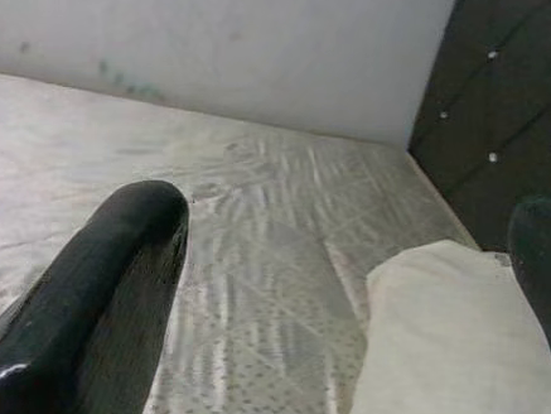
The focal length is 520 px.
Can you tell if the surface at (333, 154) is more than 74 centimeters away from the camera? yes
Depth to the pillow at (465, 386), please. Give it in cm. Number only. 43.9
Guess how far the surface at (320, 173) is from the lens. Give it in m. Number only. 1.099
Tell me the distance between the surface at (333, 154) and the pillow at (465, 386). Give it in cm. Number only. 81.3
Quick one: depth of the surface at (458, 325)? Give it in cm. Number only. 52.7
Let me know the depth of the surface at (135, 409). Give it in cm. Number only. 8.3
